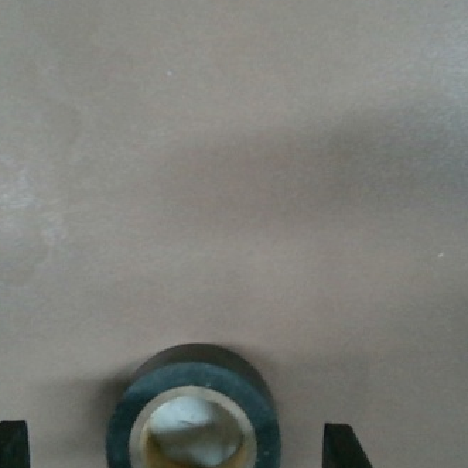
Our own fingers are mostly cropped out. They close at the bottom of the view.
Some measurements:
if the hand moves 2.7 centimetres straight ahead, does it still fall short of the upright tape roll @ (191, 437)
Return a boolean.
Answer:
false
